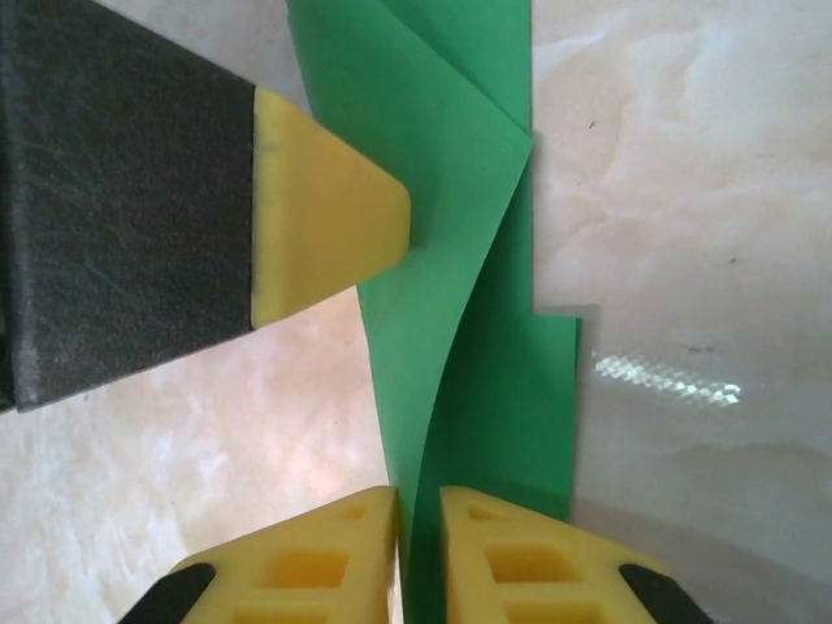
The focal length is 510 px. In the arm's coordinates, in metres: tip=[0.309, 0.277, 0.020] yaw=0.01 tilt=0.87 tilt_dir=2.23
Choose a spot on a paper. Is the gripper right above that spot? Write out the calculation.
Paper: at (468, 260)
Where the gripper would land: (434, 507)
Offset right in the picture ≈ 0.007 m
Offset up in the picture ≈ 0.048 m
Picture right, in the arm's axes = (cos(yaw), sin(yaw)) = (cos(0.01), sin(0.01)) = (1.000, 0.010)
Picture up, in the arm's axes = (-sin(yaw), cos(yaw)) = (-0.010, 1.000)
Move = offset right × picture right + offset up × picture up = 0.007 × (1.000, 0.010) + 0.048 × (-0.010, 1.000) = (0.007, 0.048) m
Target = tip + move = (0.309, 0.277) + (0.007, 0.048) = (0.316, 0.325) m
Length of the move = √(0.007² + 0.048²) = 0.049 m
Lined up (within 0.02 m)? 0.049 ≥ 0.02, so no
